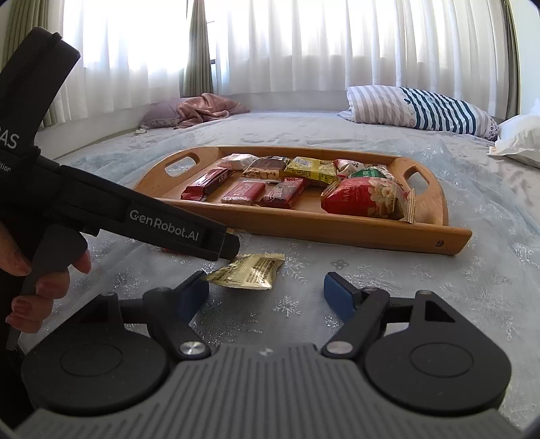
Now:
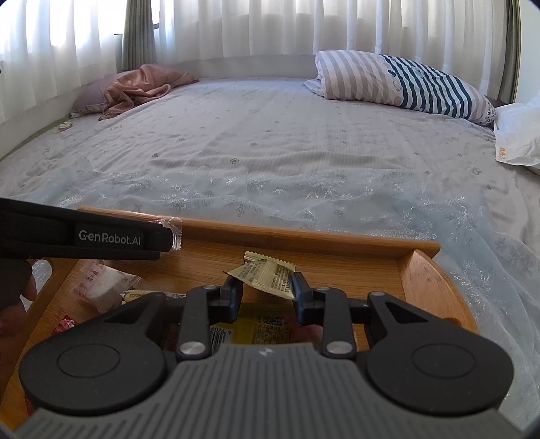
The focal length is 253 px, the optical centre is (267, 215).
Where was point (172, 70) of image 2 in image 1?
[228, 99]
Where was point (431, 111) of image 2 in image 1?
[440, 130]
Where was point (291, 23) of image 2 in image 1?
[326, 63]
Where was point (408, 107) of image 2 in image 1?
[421, 128]
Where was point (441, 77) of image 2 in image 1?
[450, 102]
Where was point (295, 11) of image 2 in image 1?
[329, 53]
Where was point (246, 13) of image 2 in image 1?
[289, 54]
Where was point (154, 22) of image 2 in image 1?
[211, 58]
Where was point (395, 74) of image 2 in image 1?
[410, 102]
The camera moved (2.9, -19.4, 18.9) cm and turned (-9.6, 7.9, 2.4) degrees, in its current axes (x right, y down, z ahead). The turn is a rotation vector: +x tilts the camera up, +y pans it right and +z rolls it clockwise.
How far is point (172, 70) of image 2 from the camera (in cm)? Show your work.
Same point in image 1: (228, 99)
Lens distortion: too large to triangulate
Depth by eye ≈ 113.5 cm
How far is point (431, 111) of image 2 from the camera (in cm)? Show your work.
Same point in image 1: (440, 130)
Lens distortion: too large to triangulate
Depth by eye ≈ 80.3 cm
